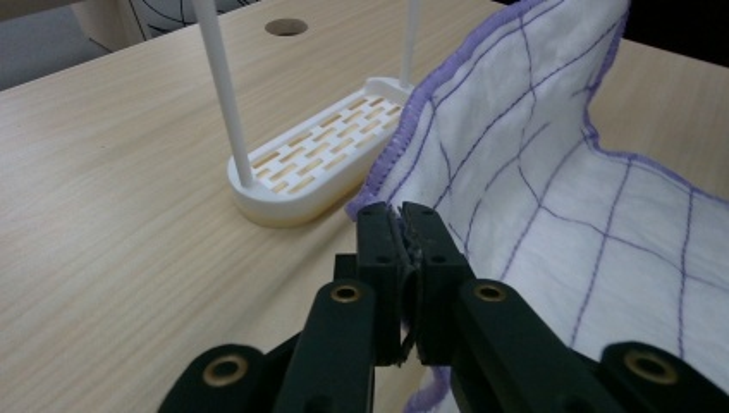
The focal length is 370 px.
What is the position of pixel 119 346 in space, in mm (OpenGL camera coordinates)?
(-119, -68, -180)

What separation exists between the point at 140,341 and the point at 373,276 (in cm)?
16.3

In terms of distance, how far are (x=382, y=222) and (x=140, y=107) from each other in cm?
30.5

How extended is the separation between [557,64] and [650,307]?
0.476ft

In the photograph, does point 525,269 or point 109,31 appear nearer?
point 525,269

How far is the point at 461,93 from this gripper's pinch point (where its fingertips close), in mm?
94

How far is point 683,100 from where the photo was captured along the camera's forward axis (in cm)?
35.1

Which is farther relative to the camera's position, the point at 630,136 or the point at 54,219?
the point at 630,136

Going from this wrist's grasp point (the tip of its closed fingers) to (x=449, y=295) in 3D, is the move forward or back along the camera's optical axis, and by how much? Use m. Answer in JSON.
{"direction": "back", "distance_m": 0.039}

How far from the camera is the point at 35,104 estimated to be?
30.9 cm

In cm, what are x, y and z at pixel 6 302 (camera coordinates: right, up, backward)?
(-18.5, -4.9, -19.2)

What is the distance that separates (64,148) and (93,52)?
183.7 cm

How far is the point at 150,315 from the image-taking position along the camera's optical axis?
0.626 ft

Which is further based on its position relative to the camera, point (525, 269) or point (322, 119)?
point (322, 119)

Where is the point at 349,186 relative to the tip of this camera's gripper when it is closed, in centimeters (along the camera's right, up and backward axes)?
(-1.9, 2.1, -13.7)

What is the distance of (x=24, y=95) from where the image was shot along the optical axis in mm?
316

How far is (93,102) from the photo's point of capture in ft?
1.029

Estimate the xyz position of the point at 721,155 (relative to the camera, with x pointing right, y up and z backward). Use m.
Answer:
(0.288, 0.041, -0.299)

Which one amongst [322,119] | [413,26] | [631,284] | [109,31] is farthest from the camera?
[109,31]

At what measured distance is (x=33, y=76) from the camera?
1.507 meters

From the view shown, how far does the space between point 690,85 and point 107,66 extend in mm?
573

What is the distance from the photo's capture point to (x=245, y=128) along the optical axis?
0.298 meters

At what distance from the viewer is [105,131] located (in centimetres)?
28.9

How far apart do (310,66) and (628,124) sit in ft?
0.969

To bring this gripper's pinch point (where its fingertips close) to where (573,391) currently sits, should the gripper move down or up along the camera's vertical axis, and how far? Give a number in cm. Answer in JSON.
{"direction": "down", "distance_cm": 1.6}

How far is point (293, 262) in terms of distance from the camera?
0.708 feet

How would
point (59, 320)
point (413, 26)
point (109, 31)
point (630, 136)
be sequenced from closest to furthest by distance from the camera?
point (59, 320) → point (413, 26) → point (630, 136) → point (109, 31)
